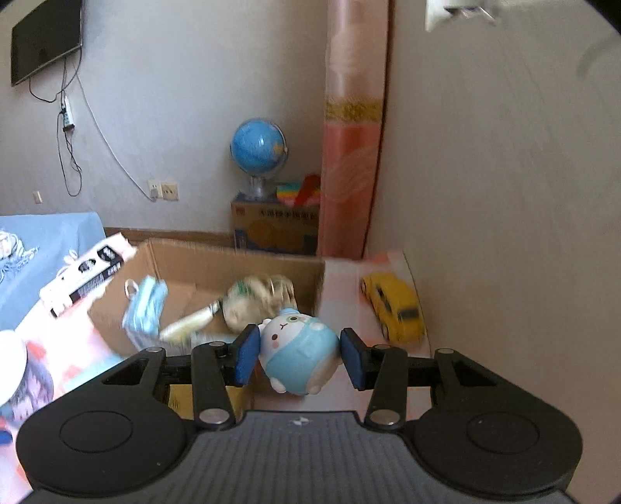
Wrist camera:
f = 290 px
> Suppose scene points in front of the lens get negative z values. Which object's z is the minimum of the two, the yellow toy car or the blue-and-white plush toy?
the yellow toy car
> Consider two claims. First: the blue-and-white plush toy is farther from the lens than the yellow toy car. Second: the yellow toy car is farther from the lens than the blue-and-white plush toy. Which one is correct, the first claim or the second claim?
the second claim
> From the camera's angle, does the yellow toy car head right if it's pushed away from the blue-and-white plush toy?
yes
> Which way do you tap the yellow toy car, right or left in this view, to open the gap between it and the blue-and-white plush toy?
right
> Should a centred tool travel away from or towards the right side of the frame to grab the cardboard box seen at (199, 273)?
away from
